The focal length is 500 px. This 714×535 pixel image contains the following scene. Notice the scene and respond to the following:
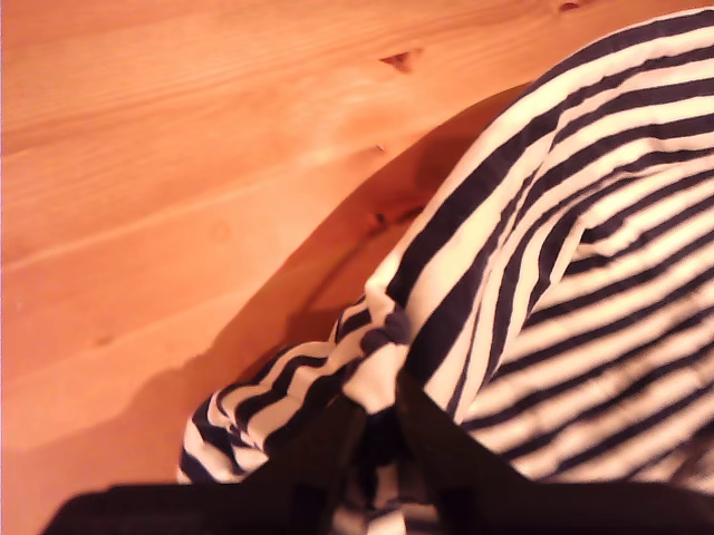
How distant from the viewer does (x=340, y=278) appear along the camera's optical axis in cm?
26.2

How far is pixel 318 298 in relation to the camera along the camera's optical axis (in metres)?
0.26

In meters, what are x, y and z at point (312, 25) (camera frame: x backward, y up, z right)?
(-0.284, 0.142, -0.032)

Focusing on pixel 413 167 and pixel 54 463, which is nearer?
pixel 54 463

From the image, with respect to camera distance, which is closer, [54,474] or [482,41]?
[54,474]

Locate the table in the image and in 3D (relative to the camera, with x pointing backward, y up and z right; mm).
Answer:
(167,167), at (-246, 54, -98)

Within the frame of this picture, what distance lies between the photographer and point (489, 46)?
319mm

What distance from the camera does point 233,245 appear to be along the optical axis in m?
0.25

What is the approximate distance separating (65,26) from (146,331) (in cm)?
15.4

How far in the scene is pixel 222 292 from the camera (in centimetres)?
24.3

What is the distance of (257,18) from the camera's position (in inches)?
10.79

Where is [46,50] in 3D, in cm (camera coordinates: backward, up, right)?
(-23.9, 10.8, -15.3)

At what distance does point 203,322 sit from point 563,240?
197 millimetres

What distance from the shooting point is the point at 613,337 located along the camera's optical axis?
0.29 metres

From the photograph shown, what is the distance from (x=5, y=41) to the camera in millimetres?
234

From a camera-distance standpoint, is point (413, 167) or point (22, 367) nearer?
point (22, 367)

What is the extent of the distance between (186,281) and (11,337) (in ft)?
0.24

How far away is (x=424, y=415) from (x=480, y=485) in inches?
1.49
